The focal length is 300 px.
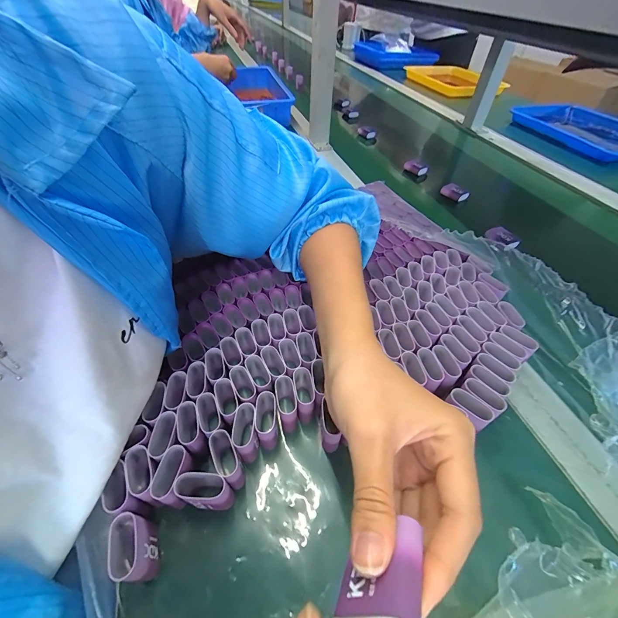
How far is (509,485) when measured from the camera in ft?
0.81

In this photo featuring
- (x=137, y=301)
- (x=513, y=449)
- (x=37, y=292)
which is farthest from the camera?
(x=513, y=449)

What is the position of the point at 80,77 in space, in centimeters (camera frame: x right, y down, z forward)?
(-10.5, -10.6, 13.9)

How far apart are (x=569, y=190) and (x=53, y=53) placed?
2.698 feet

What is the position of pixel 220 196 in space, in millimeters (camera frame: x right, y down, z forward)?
(-73, -93, 250)

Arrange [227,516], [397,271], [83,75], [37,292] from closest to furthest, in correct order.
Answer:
[83,75]
[37,292]
[227,516]
[397,271]

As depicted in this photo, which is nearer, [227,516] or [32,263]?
[32,263]

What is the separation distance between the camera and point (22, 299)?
6.12 inches

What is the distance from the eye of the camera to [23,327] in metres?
0.16

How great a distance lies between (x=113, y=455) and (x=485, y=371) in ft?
0.98

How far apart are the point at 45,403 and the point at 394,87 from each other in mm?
1437

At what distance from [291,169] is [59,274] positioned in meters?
0.20

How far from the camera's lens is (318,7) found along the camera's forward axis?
56.6cm

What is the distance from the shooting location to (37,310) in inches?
6.44

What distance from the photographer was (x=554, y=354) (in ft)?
1.06

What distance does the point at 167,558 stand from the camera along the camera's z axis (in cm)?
21.8

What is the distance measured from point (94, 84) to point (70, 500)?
9.33 inches

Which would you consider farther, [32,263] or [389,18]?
[389,18]

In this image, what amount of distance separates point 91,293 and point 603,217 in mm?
805

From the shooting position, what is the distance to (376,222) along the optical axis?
0.32 m

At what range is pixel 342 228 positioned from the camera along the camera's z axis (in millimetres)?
295

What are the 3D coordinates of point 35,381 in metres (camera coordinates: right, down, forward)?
(-0.159, 0.042, 0.176)

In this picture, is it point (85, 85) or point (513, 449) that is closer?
point (85, 85)
